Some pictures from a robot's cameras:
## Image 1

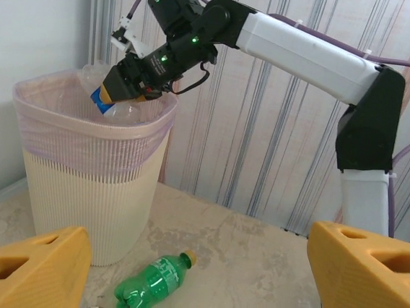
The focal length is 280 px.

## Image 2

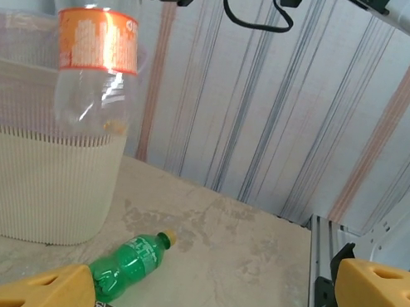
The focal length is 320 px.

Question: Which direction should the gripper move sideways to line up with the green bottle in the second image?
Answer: left

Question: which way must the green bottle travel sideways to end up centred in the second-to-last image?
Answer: right

